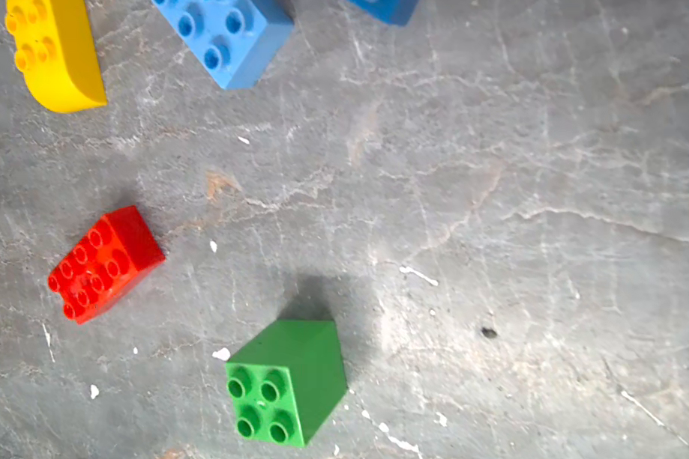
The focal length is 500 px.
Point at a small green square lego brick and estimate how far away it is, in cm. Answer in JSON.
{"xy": [284, 371], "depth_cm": 18.7}
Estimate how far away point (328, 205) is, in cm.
20.6
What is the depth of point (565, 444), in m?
0.184
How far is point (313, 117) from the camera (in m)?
0.200
